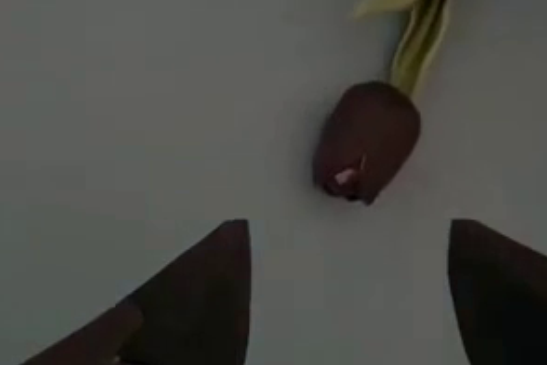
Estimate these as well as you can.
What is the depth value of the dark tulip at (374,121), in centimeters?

22.8 cm

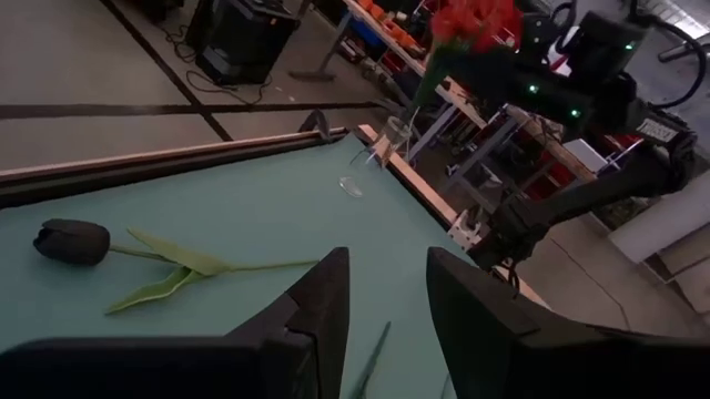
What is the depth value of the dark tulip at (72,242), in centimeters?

27.4 cm

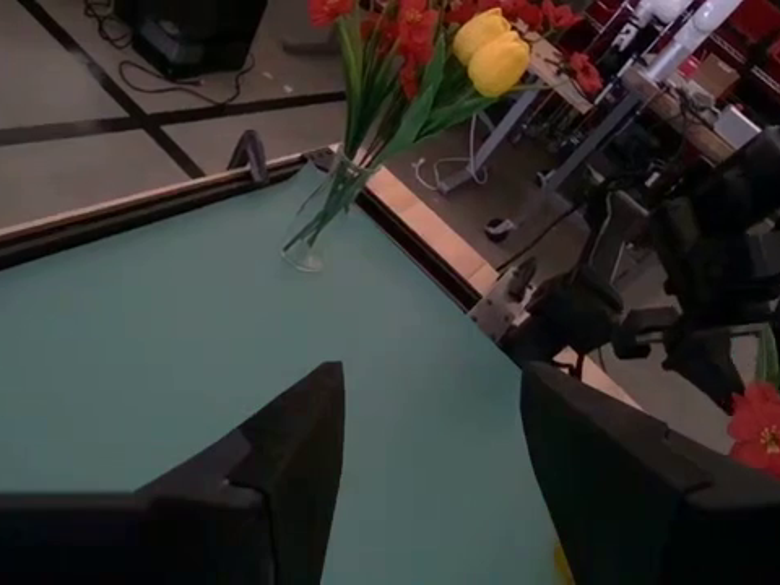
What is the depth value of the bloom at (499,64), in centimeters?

37.6 cm

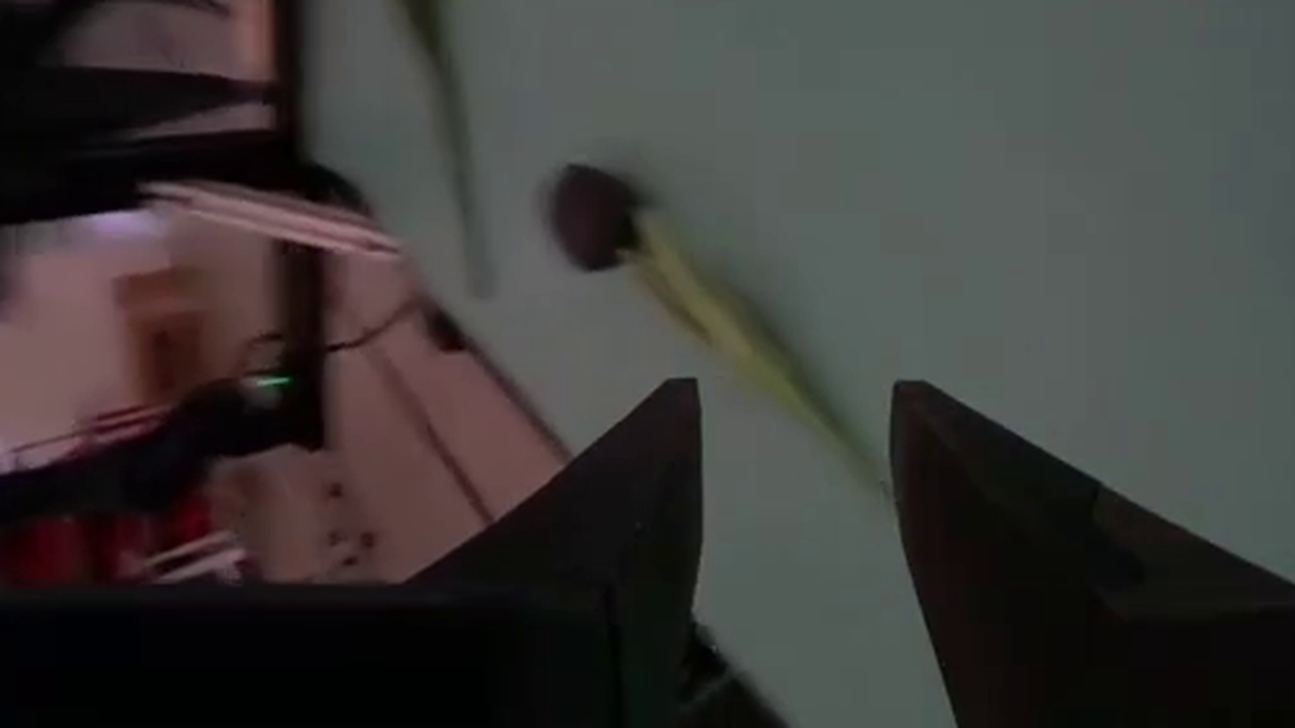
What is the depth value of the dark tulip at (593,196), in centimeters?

31.7 cm

